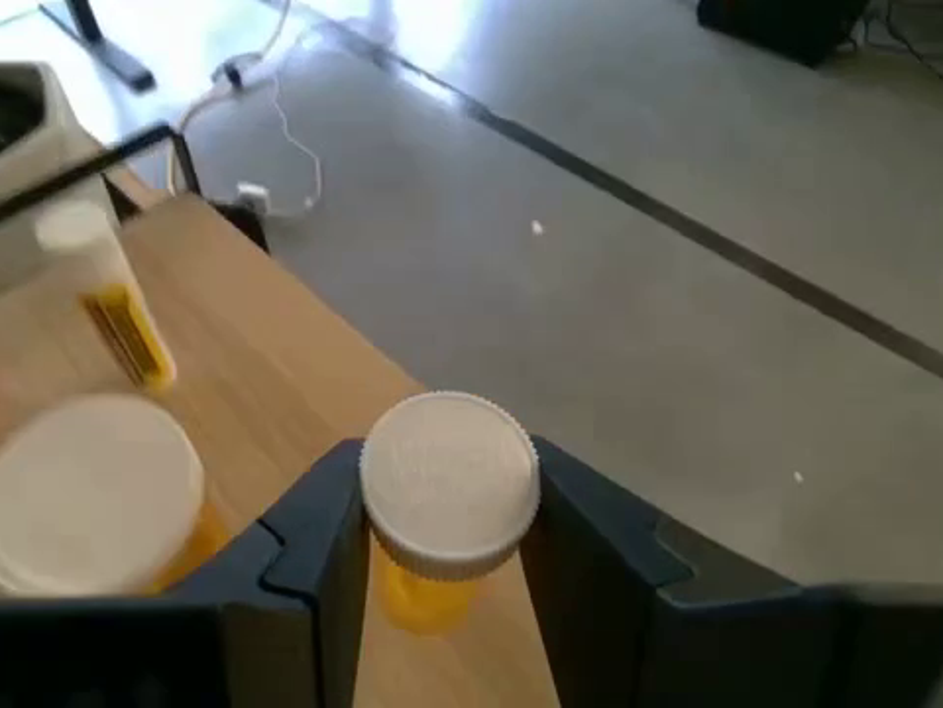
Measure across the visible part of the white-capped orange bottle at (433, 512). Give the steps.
True span ≈ 2.4 cm
Edges: (369, 520), (537, 501)
Apparent span = √((537 − 369)² + (520 − 501)²) = 169 px
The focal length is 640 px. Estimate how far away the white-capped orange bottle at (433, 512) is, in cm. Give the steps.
Distance from the camera = focal length × true span / apparent span = 640 × 2.4 / 169 = 9.1 cm
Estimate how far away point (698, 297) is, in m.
1.53
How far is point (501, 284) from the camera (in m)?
1.56
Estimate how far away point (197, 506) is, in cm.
12.8
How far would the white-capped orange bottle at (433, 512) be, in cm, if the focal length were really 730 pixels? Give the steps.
Distance from the camera = focal length × true span / apparent span = 730 × 2.4 / 169 = 10.4 cm
